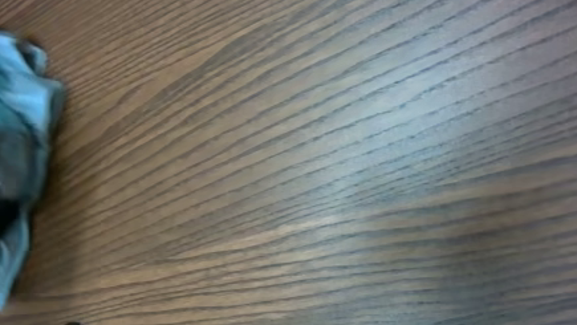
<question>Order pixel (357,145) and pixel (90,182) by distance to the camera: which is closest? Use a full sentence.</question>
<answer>Of pixel (357,145) and pixel (90,182), nearest the camera position is pixel (357,145).</answer>
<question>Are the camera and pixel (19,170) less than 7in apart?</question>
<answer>no</answer>
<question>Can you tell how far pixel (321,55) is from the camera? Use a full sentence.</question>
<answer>Seen from the camera, pixel (321,55) lies at a depth of 10.1in.</answer>
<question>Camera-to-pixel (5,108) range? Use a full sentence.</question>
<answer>Relative to the camera, pixel (5,108) sits at a depth of 12.3in.</answer>
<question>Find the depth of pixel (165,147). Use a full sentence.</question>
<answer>The camera's distance to pixel (165,147) comes out to 11.5in.</answer>
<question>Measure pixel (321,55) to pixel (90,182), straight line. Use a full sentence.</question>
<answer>In the real scene, pixel (321,55) and pixel (90,182) are separated by 7.6in, point to point.</answer>
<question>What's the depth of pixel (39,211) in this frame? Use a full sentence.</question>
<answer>The estimated depth of pixel (39,211) from the camera is 13.0in.</answer>
